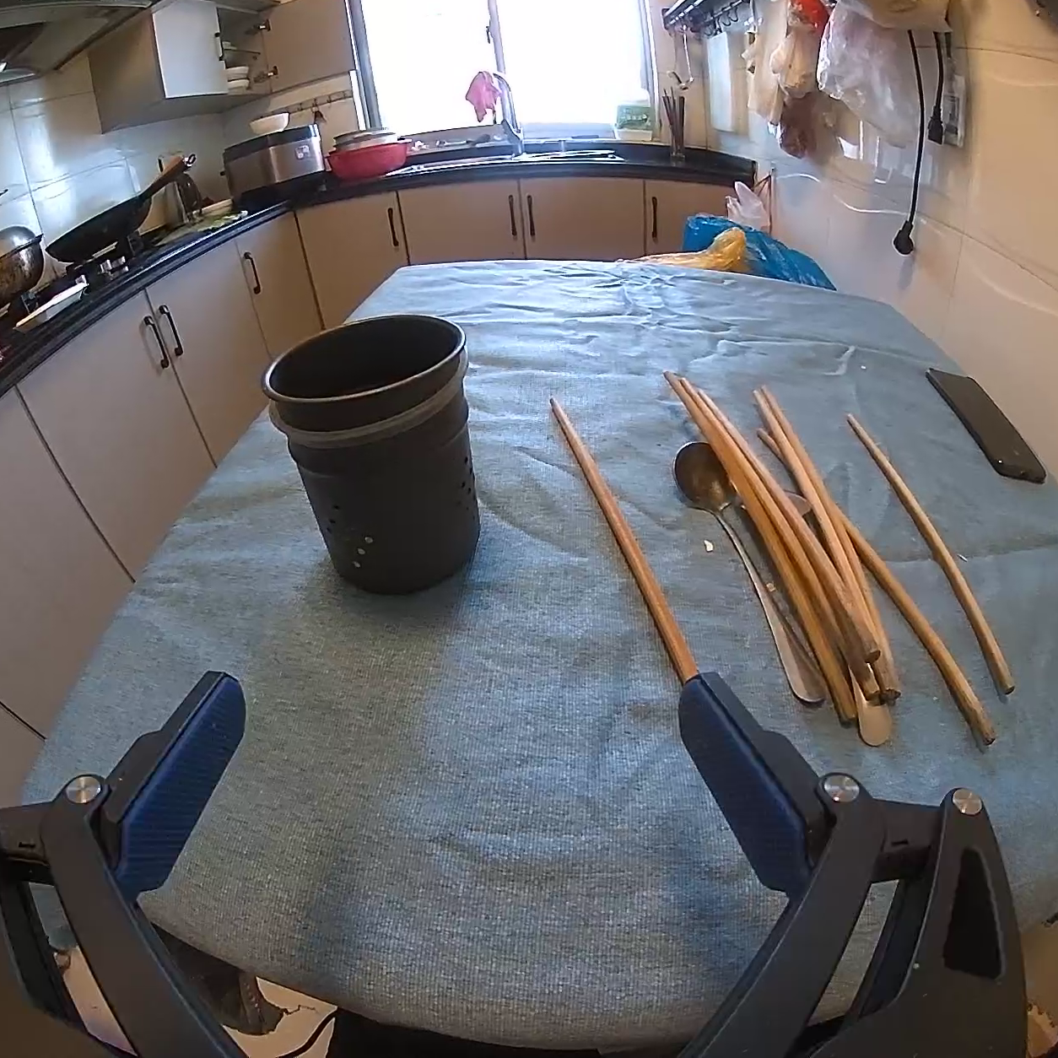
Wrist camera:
The distance between the lens and the wooden chopstick @ [657, 602] is 206mm.
The distance between the lens and the metal spoon @ [699, 473] is 255mm.
The distance between the lens and the black cylindrical cup is 166mm.
